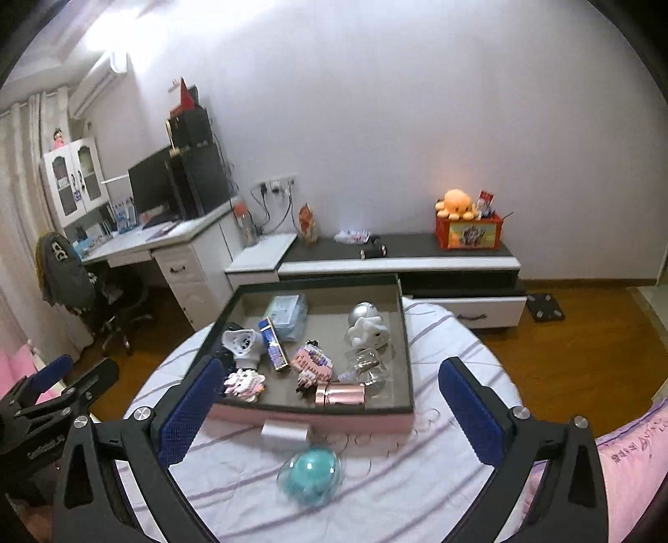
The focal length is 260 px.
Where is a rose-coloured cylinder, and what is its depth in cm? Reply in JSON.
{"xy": [340, 394], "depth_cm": 24.9}
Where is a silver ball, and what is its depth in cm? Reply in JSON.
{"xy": [364, 313], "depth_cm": 34.7}
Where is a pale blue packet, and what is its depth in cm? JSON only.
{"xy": [288, 311], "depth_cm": 40.0}
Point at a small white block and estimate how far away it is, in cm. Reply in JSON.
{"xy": [286, 432], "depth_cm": 23.2}
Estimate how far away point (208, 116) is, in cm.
108.5
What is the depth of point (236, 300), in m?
0.433
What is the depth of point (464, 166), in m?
1.097
